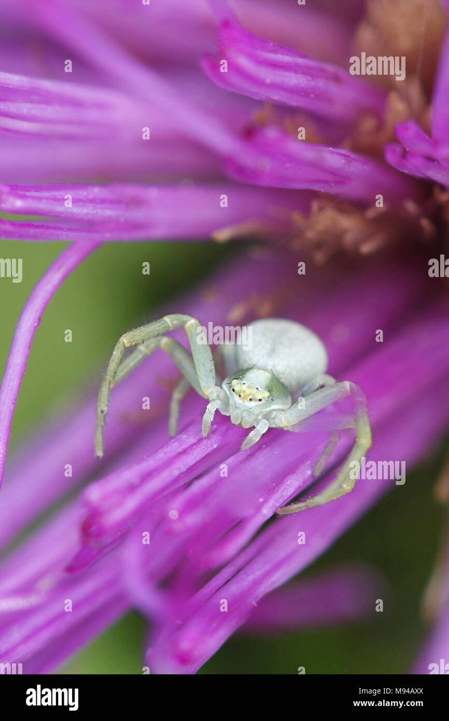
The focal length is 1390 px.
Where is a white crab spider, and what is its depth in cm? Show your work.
Location: (251, 387)
Opposite edges: (116, 344), (367, 421)
Apparent span = sqrt((367 - 116)^2 + (421 - 344)^2) = 263 px
Actual span: about 1.2 cm
Distance from the camera = focal length * actual span / apparent span = 1390 * 1.2 / 263 = 6.3 cm
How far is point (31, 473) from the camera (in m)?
0.077
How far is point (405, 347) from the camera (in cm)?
7.1
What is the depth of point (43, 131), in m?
0.068
